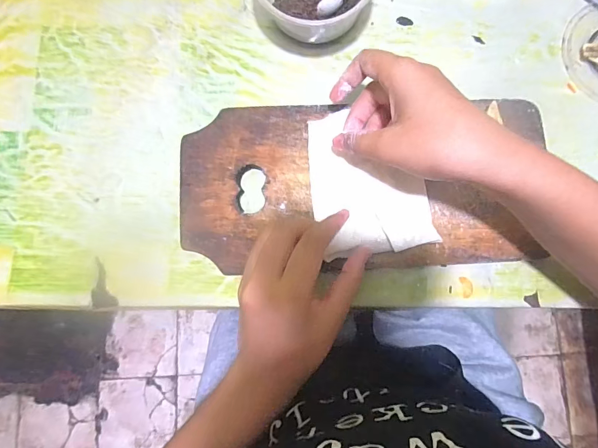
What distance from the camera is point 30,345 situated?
110.2 cm

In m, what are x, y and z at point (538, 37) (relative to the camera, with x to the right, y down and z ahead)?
(0.218, -0.170, 0.330)

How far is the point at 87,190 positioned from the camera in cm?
34.1

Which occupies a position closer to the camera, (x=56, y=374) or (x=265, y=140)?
(x=265, y=140)

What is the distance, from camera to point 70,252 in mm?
339

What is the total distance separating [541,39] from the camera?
1.081 feet

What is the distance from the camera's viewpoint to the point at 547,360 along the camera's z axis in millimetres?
990

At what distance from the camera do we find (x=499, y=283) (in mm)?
307

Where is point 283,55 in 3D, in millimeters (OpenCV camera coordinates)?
(-13, -152, 344)

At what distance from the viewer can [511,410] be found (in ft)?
1.370

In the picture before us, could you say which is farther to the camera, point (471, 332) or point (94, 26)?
point (471, 332)

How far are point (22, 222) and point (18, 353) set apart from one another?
0.980 meters

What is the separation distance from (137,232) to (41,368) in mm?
1007

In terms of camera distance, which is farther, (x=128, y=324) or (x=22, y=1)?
(x=128, y=324)

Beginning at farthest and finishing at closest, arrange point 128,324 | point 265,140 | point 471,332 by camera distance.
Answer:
point 128,324 → point 471,332 → point 265,140

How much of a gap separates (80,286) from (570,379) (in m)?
1.159

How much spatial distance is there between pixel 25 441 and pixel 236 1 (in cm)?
124.1

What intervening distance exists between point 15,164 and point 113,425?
940 mm

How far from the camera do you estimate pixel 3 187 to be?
0.347 metres

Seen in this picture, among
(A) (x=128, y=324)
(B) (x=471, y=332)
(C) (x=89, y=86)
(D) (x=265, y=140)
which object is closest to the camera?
(D) (x=265, y=140)

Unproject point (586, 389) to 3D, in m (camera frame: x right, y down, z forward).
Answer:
(0.749, 0.430, 0.966)

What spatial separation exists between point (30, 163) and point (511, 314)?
3.549 ft

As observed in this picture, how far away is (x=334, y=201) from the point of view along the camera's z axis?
307 millimetres
